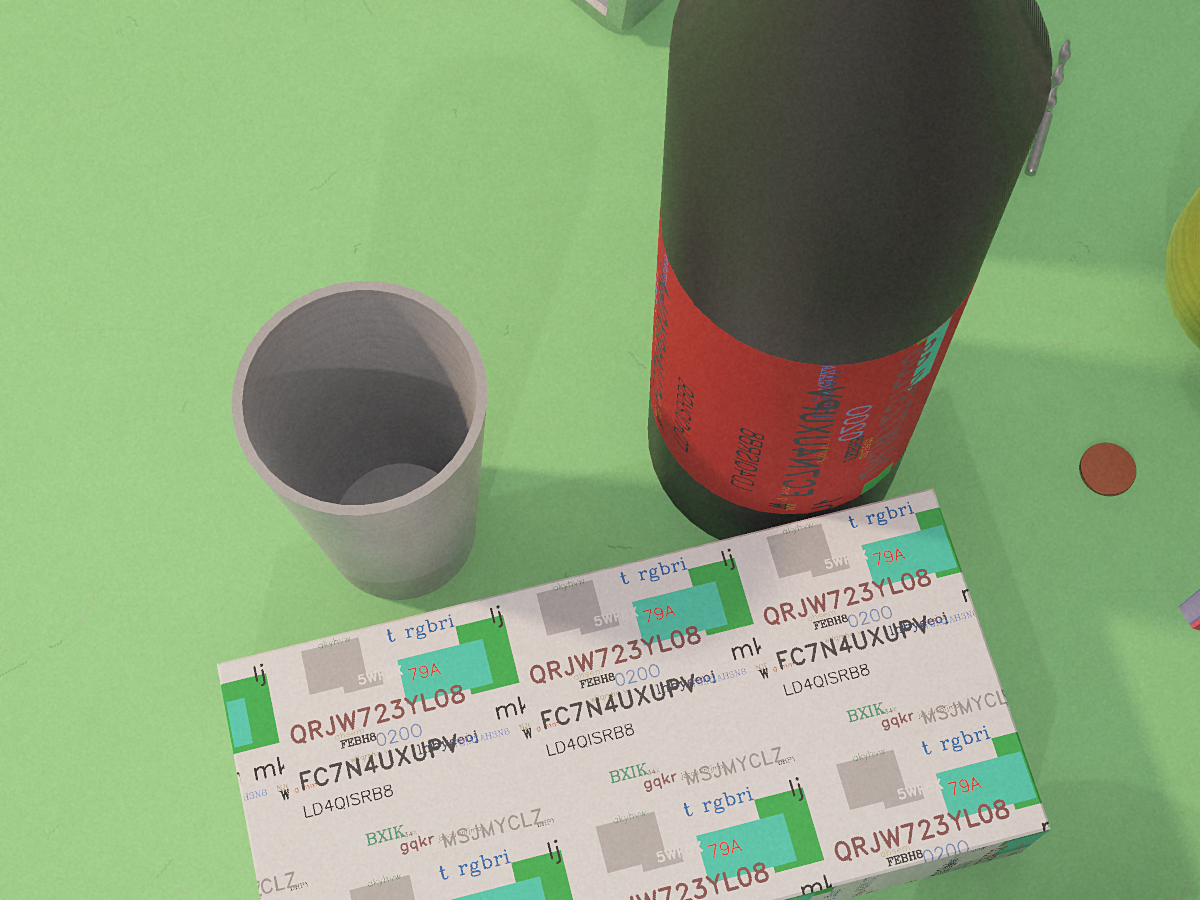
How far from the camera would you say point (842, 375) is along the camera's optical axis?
1.596 ft

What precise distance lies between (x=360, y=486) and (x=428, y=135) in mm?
142

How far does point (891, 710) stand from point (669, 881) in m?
0.085

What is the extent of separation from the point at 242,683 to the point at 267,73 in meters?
0.251

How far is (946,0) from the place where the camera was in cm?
37.7

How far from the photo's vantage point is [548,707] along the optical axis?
560 millimetres

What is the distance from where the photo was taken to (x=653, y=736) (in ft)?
1.825

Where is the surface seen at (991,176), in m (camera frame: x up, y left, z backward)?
(0.061, -0.087, -0.410)

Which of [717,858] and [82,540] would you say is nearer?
[717,858]

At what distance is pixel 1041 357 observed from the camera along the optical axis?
65.1 cm

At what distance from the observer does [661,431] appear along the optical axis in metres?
0.594

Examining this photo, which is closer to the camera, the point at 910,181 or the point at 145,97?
the point at 910,181

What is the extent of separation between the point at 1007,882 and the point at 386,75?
1.199ft

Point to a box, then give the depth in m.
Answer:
[648, 731], 0.557 m

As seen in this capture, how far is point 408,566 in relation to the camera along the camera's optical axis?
0.575 m

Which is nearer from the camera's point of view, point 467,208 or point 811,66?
point 811,66

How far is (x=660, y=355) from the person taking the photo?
550 millimetres

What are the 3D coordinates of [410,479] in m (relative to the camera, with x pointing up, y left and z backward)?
(-0.010, 0.065, -0.630)
